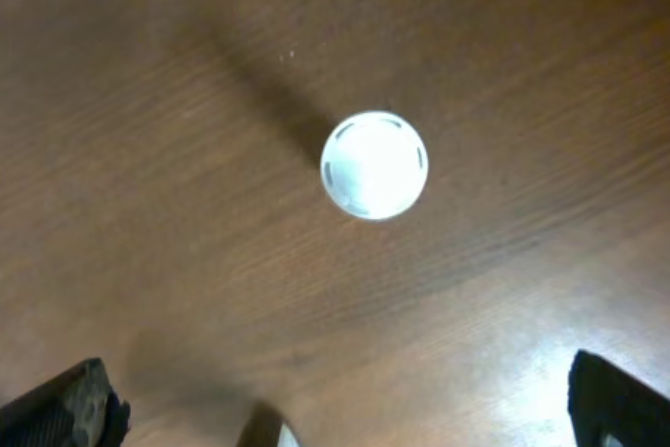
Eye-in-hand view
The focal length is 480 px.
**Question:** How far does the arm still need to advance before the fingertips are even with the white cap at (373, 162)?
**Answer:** 0.074m.

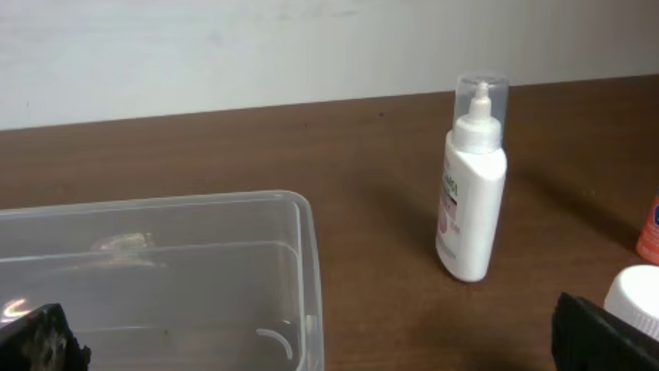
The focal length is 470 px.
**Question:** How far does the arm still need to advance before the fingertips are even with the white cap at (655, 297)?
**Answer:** 0.061m.

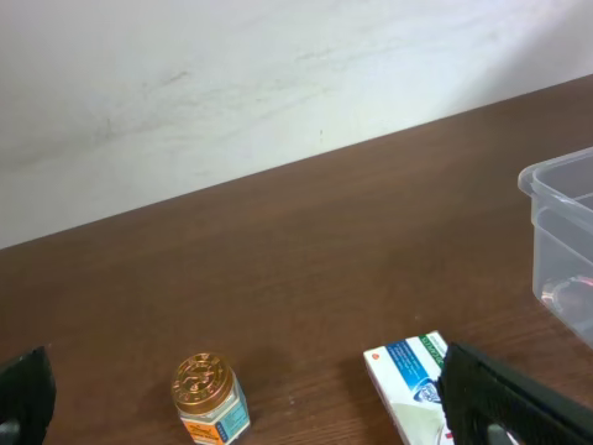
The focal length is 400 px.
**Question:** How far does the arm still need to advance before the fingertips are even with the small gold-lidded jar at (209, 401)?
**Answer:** 0.095m.

